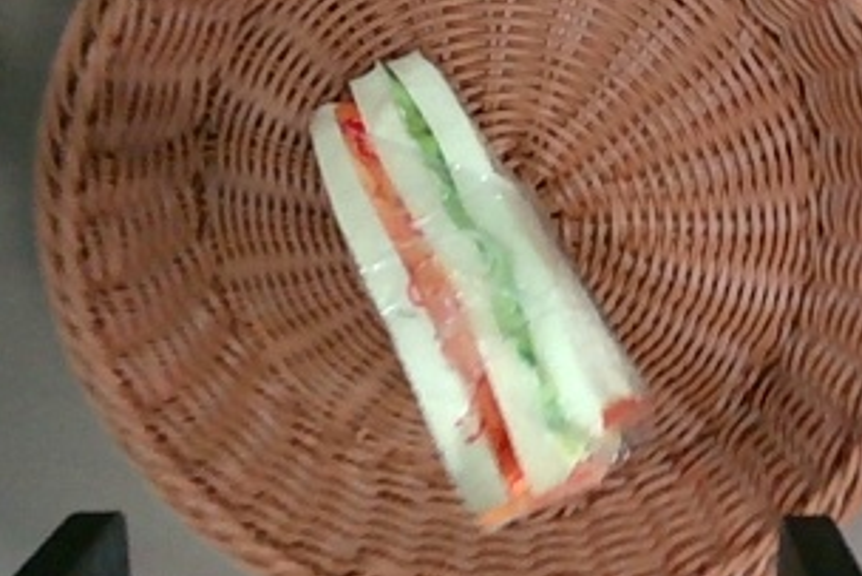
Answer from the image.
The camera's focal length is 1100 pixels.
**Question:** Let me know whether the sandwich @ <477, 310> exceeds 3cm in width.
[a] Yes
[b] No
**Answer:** [a] Yes

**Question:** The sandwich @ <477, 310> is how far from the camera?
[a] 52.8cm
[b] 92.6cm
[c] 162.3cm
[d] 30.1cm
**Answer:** [d] 30.1cm

